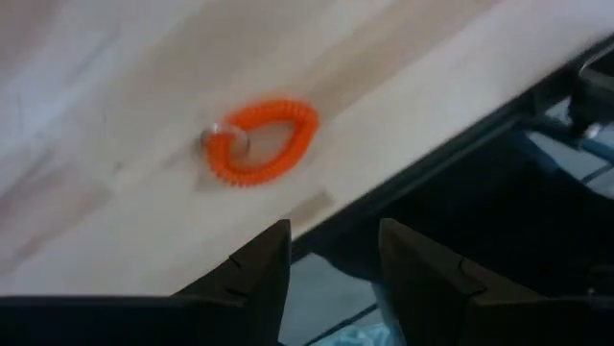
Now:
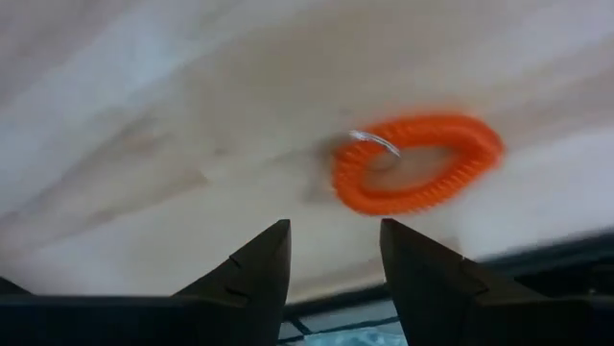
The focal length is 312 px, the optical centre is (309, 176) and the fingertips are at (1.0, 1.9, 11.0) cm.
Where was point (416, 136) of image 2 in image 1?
[256, 121]
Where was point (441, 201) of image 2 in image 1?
[294, 164]
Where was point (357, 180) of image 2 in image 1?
[229, 162]
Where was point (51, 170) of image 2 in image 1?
out of view
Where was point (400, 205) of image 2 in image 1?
[268, 173]
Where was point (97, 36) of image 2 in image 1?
out of view
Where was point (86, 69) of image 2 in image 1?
out of view
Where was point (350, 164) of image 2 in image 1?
[219, 151]
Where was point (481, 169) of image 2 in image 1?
[310, 135]
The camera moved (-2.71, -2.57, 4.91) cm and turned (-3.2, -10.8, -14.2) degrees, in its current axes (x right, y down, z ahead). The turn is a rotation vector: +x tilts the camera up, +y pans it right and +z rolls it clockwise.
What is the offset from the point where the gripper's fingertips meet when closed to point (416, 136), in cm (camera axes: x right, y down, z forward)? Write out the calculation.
Same point in image 1: (256, 121)
Lens distortion: small
Without the rotation = (256, 121) rotated by (3.2, 10.8, 14.2) degrees = (332, 99)
Parallax in x = 332 - 416 = -84 px
Pixels from centre = 332 - 309 = 23 px
Depth = (focal length * move right - pixels from centre * move ahead) / parallax = (312 * (-2.71) - 23 * 4.91) / (-84) = (-845.52 - 112.93) / (-84) = -958.45 / (-84) = 11.4 cm
Right of the camera = (x - centre x) * depth / focal length = (416 - 309) * 11.4 / 312 = 3.9 cm
Down from the camera = (y - centre y) * depth / focal length = (136 - 176) * 11.4 / 312 = -1.5 cm
From the fingertips = (right, down, depth) - fingertips = (3.9, -1.5, 11.4) - (1.0, 1.9, 11.0) = (2.9, -3.4, 0.4) cm
Between the fingers? no
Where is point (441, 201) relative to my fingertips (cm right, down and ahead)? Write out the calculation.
Same point in image 1: (294, 164)
Lens distortion: small
Without the rotation = (294, 164) rotated by (3.2, 10.8, 14.2) degrees = (358, 150)
Parallax in x = 358 - 441 = -83 px
Pixels from centre = 358 - 309 = 49 px
Depth = (focal length * move right - pixels from centre * move ahead) / parallax = (312 * (-2.71) - 49 * 4.91) / (-83) = (-845.52 - 240.59) / (-83) = -1086.11 / (-83) = 13.1 cm
Right of the camera = (x - centre x) * depth / focal length = (441 - 309) * 13.1 / 312 = 5.5 cm
Down from the camera = (y - centre y) * depth / focal length = (201 - 176) * 13.1 / 312 = 1.0 cm
From the fingertips = (right, down, depth) - fingertips = (5.5, 1.0, 13.1) - (1.0, 1.9, 11.0) = (4.5, -0.9, 2.1) cm
Between the fingers? no
